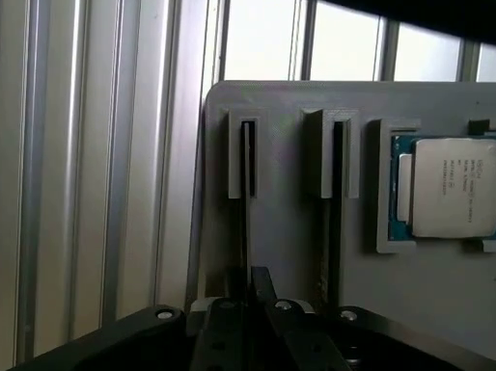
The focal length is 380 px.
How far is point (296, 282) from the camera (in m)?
0.17
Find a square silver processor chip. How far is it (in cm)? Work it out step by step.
Location: (456, 177)
Edge pixels: (455, 237), (458, 139)
Size in pixels = sqrt((458 - 455)**2 + (237 - 139)**2) = 98 px
Real size ~ 4.1 cm
Depth = focal length * real size / size in pixels = 380 * 4.1 / 98 = 15.9 cm
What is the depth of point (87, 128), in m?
0.17
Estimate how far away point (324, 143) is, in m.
0.15
